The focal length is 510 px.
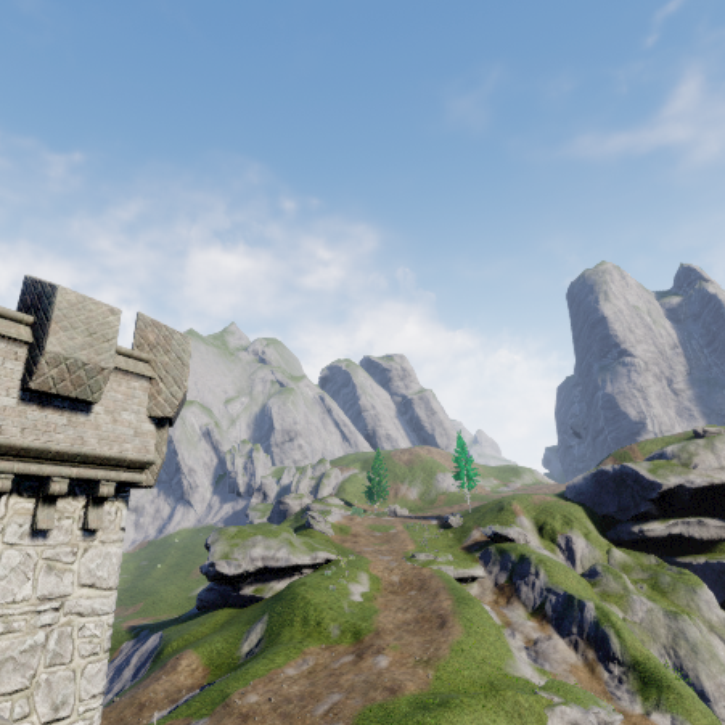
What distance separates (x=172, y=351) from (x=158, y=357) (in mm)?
332

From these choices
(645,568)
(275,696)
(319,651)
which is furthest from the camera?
(645,568)

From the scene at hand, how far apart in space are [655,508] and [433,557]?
1067 inches

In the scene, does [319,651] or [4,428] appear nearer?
[4,428]

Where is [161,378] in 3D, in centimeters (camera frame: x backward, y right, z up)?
(-1067, -434, -31)

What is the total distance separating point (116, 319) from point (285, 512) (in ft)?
242

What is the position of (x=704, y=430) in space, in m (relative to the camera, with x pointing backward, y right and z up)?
(-70.49, 42.01, -7.78)

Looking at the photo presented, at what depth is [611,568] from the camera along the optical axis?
2236 inches

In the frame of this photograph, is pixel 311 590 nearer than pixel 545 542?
Yes

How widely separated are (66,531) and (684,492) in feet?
223

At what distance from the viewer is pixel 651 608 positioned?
5269 centimetres

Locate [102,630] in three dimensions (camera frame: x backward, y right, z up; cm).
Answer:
(-956, -484, -486)

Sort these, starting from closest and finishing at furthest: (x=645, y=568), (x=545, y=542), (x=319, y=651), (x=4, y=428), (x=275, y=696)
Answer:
1. (x=4, y=428)
2. (x=275, y=696)
3. (x=319, y=651)
4. (x=645, y=568)
5. (x=545, y=542)

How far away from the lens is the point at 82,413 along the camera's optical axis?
9057mm

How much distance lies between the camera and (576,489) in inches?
2892

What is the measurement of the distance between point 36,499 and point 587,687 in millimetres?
41650

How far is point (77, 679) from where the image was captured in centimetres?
906

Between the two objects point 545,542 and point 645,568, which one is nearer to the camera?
point 645,568

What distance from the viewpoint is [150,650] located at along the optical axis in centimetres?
5065

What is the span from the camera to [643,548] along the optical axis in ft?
216

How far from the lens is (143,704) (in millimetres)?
37850

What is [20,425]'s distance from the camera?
7996 mm

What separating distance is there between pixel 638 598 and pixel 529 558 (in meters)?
10.1
